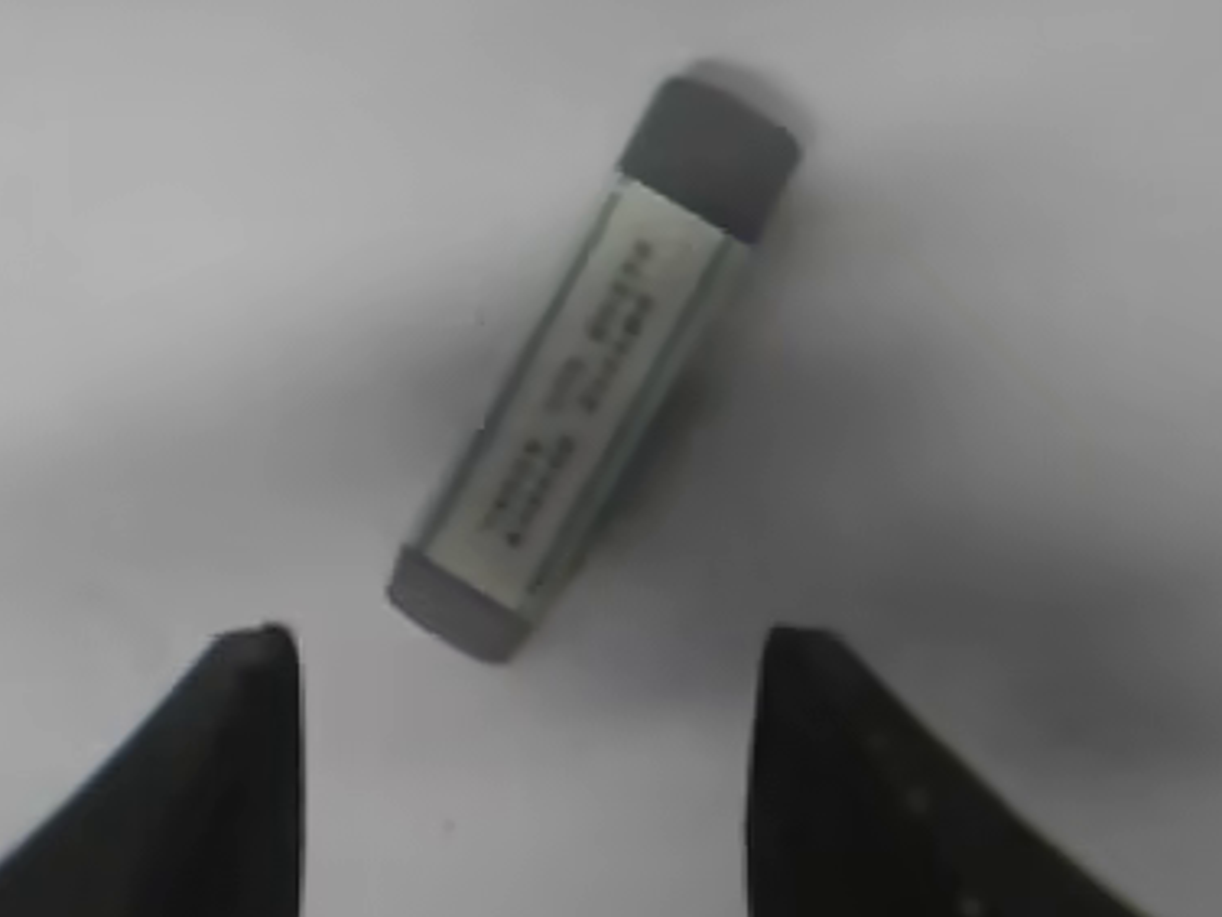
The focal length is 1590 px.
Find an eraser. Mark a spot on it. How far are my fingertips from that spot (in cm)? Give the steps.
Where the fingertips would meet: pixel (520, 790), depth ≈ 12.0 cm
Eraser: pixel (596, 362), depth ≈ 15.2 cm
Ahead = object depth - fingertip depth = 15.2 - 12.0 = 3.2 cm
Right of the fingertips ≈ 0.8 cm
Down from the fingertips ≈ -3.1 cm
Distance = √(ahead² + right² + down²) = √(3.2² + 0.8² + (-3.1)²) = 4.5 cm
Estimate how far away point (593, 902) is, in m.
0.17
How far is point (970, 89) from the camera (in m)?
0.15
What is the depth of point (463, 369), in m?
0.17
